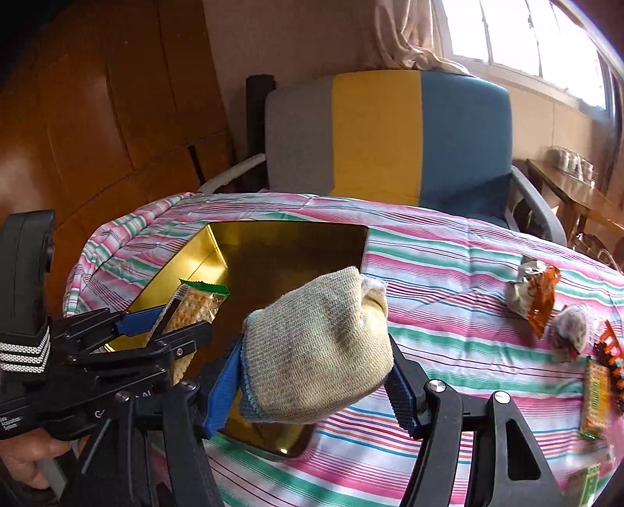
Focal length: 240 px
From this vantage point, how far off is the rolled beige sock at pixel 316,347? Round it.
9cm.

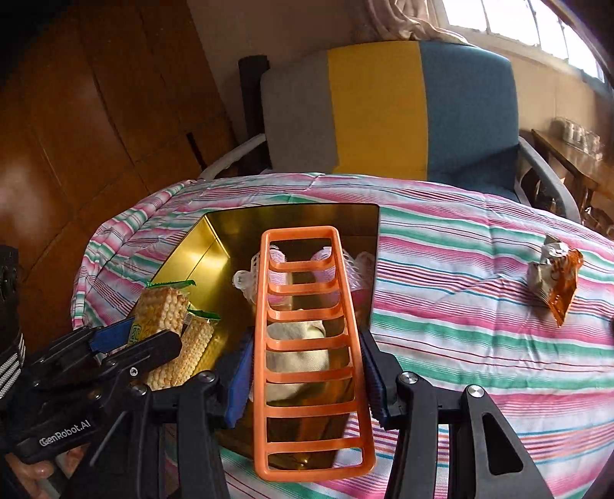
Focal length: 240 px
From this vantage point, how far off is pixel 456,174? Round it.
70cm.

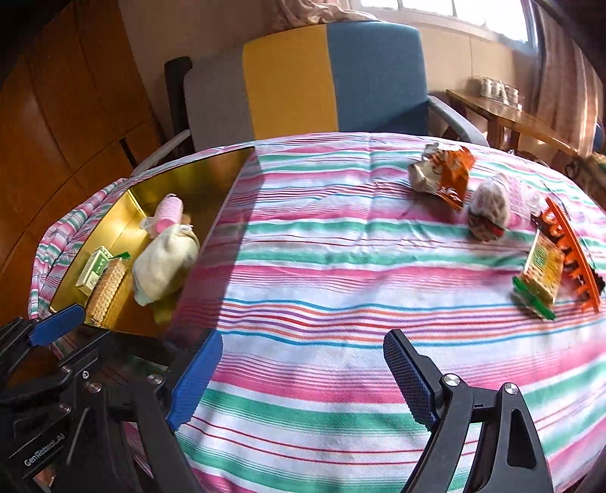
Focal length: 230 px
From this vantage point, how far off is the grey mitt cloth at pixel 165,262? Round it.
17cm.

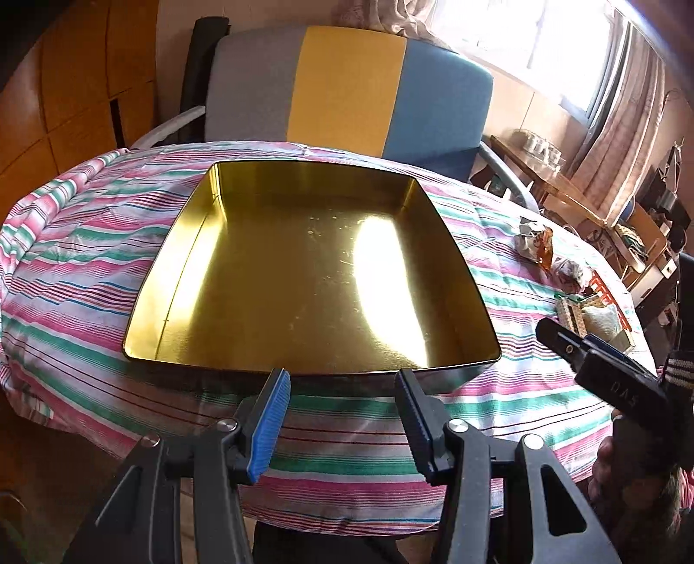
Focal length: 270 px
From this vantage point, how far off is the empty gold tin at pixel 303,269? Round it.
26cm.

